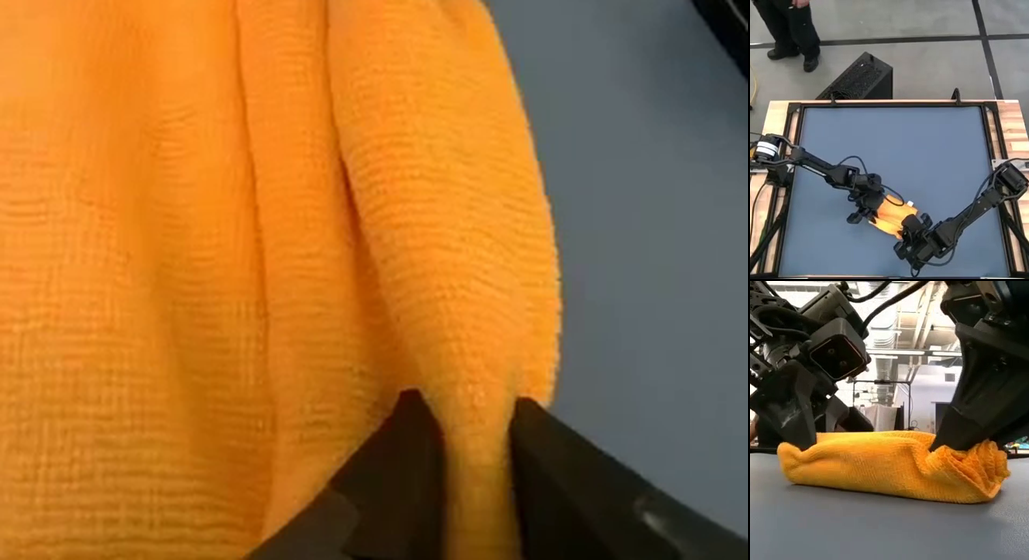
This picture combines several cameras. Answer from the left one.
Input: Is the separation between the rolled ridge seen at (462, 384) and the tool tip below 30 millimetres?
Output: yes
